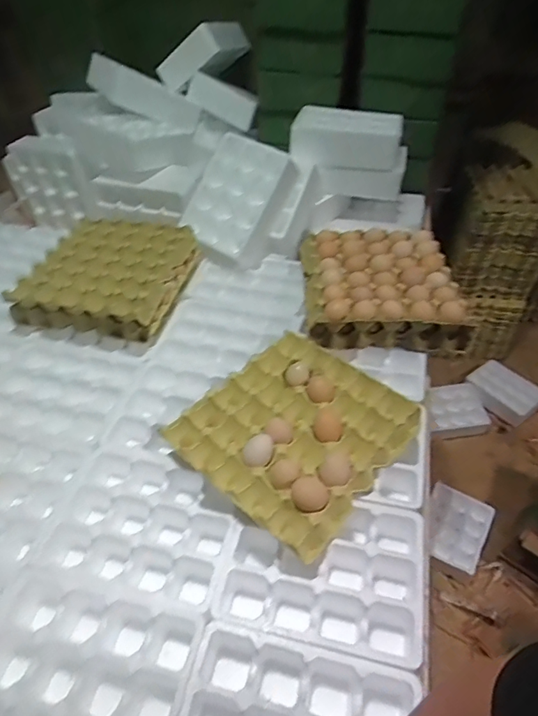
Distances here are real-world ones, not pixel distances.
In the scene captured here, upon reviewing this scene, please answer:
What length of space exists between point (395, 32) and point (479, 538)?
150.3 cm

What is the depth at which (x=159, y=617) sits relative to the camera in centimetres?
54.3

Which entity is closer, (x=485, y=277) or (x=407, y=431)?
(x=407, y=431)

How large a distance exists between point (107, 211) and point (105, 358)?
51.9 cm

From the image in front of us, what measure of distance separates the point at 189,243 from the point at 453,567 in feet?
4.028

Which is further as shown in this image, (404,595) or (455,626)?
(455,626)

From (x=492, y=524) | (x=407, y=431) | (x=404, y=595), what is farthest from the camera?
(x=492, y=524)

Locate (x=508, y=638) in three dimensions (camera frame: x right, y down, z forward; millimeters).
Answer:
(660, 775, 1275)

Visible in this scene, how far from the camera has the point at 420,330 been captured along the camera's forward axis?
2.649 ft

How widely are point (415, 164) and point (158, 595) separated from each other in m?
1.212

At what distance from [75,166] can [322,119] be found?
637mm

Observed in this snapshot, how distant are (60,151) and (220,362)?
730mm

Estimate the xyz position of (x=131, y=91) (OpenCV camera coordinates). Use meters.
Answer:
(-0.381, -0.738, 1.279)

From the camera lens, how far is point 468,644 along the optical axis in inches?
50.25

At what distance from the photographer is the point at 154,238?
0.970 m

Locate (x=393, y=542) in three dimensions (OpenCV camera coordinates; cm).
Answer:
(17.6, 26.0, 65.0)

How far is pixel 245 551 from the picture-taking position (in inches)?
24.94

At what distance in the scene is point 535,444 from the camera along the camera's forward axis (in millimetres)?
1818

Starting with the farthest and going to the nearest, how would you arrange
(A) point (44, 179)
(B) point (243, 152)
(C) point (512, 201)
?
(C) point (512, 201), (A) point (44, 179), (B) point (243, 152)

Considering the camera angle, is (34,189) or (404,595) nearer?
(404,595)

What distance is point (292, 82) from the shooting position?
1.223 meters

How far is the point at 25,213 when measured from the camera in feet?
4.503

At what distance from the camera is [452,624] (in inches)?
51.81
